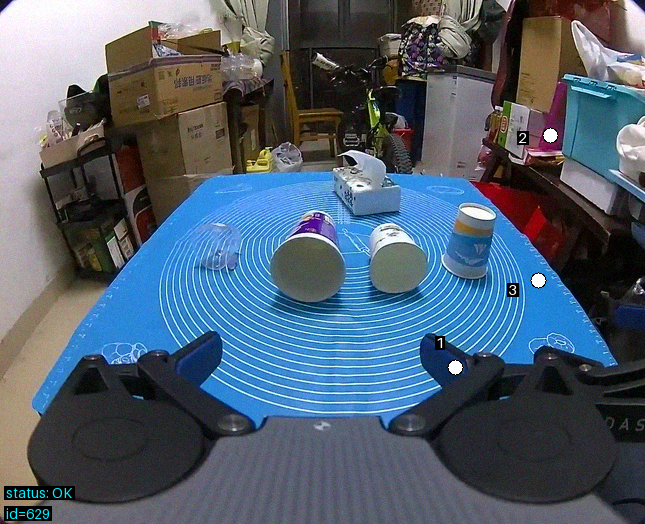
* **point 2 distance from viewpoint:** 75.2 centimetres.
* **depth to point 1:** 9.6 centimetres.
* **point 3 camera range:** 35.5 centimetres.
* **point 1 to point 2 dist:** 109.7 centimetres.
